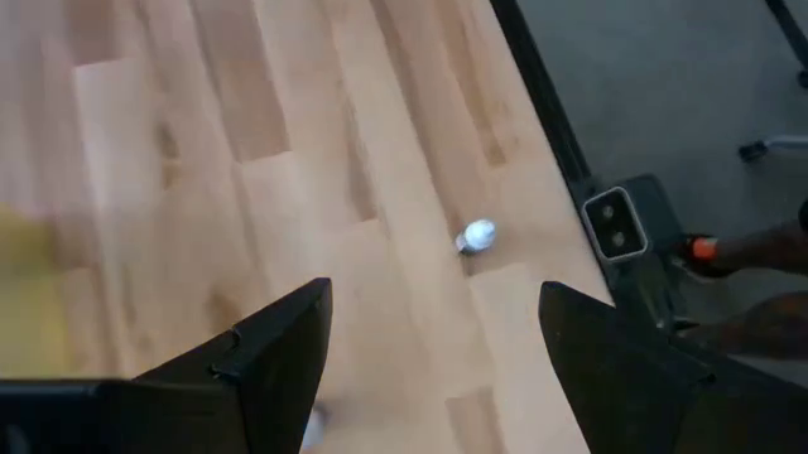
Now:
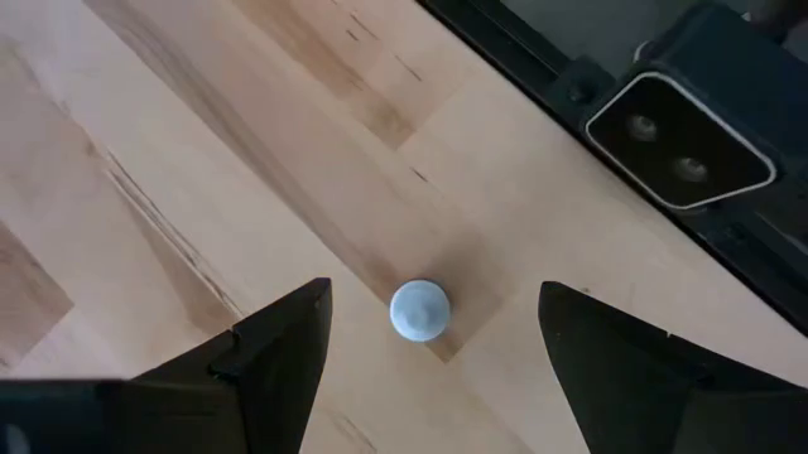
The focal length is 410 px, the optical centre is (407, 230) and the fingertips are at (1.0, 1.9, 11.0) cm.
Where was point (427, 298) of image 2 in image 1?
[487, 230]
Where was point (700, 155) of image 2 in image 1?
[624, 232]
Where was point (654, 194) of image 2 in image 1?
[598, 247]
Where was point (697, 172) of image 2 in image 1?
[621, 241]
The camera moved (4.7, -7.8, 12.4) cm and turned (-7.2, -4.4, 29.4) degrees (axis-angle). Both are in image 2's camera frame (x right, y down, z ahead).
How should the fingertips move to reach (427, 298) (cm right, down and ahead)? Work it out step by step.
In image 1: (487, 230)
Lens distortion: small
Corrected for the turn = (487, 230) rotated by (7.2, 4.4, -29.4) degrees = (496, 131)
Parallax in y = 131 − 298 = -167 px
Pixels from centre = 131 − 230 = -99 px
Depth = (focal length × move down − pixels from centre × move ahead) / parallax = (410 × (-7.8) − (-99) × 12.4) / (-167) = (-3198 − (-1227.6)) / (-167) = -1970.4 / (-167) = 11.8 cm
Right of the camera = (x − centre x) × depth / focal length = (427 − 407) × 11.8 / 410 = 0.6 cm
Down from the camera = (y − centre y) × depth / focal length = (298 − 230) × 11.8 / 410 = 2.0 cm
Offset = (right, down, depth) − fingertips = (0.6, 2.0, 11.8) − (1.0, 1.9, 11.0) = (-0.4, 0.1, 0.8) cm
Would closing now pinch that exact spot? maybe
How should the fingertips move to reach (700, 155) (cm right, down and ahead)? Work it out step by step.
In image 1: (624, 232)
Lens distortion: small
Corrected for the turn = (624, 232) rotated by (7.2, 4.4, -29.4) degrees = (628, 58)
Parallax in y = 58 − 155 = -97 px
Pixels from centre = 58 − 230 = -172 px
Depth = (focal length × move down − pixels from centre × move ahead) / parallax = (410 × (-7.8) − (-172) × 12.4) / (-97) = (-3198 − (-2132.8)) / (-97) = -1065.2 / (-97) = 11.0 cm
Right of the camera = (x − centre x) × depth / focal length = (700 − 407) × 11.0 / 410 = 7.9 cm
Down from the camera = (y − centre y) × depth / focal length = (155 − 230) × 11.0 / 410 = -2.0 cm
Offset = (right, down, depth) − fingertips = (7.9, -2.0, 11.0) − (1.0, 1.9, 11.0) = (6.9, -3.9, 0.0) cm
Would closing now pinch that exact spot? no
